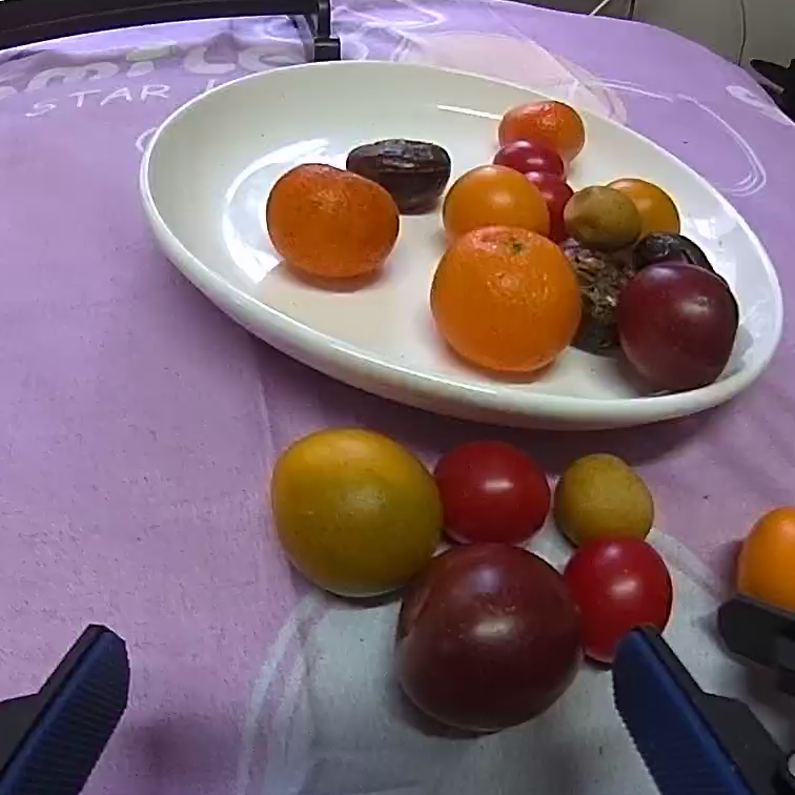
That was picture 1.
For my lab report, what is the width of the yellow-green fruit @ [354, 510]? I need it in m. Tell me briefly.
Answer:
The yellow-green fruit @ [354, 510]: about 0.038 m.
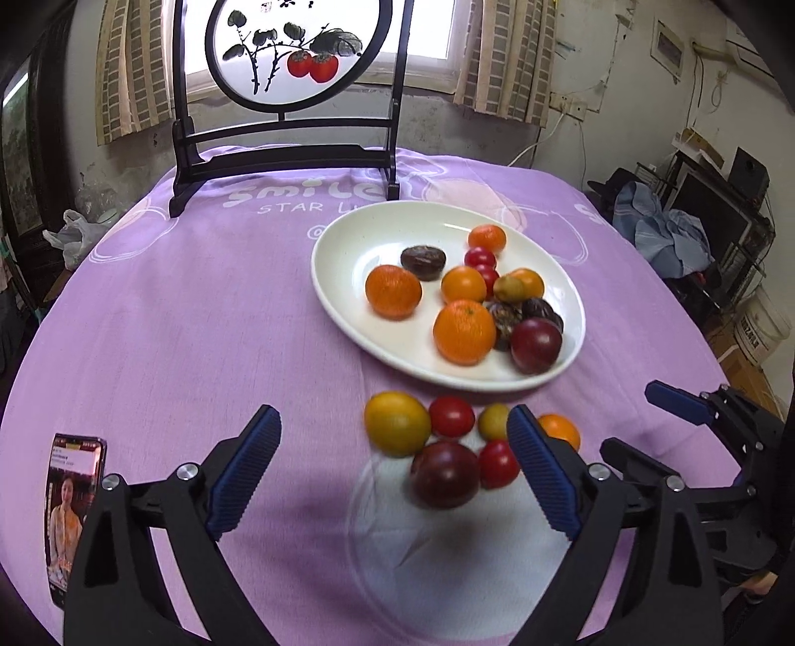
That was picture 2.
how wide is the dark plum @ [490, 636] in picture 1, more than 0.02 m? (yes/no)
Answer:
Yes.
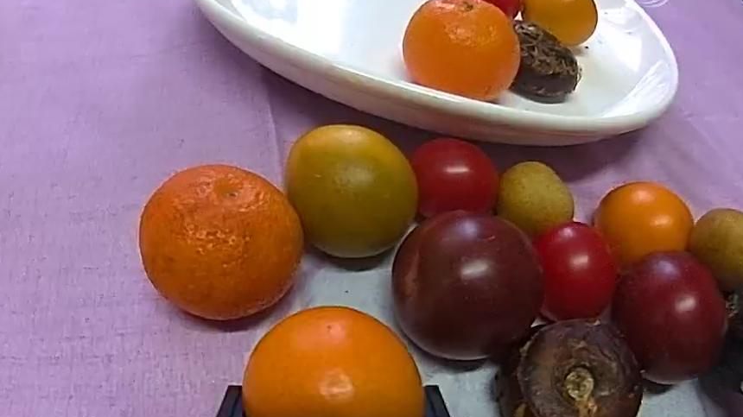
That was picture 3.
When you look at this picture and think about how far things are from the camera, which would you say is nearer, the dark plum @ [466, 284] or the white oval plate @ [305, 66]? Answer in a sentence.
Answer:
That's the dark plum.
